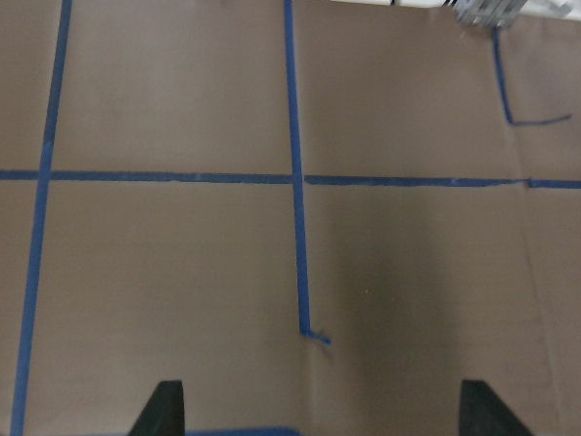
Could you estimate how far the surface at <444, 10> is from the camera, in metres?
0.545 metres.
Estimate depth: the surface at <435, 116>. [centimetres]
50.1 centimetres.
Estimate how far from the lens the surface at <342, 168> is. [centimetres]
46.7 centimetres.
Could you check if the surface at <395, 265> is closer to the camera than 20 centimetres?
No.
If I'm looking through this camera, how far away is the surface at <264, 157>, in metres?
0.460 metres.
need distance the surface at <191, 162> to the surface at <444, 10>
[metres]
0.355 metres.
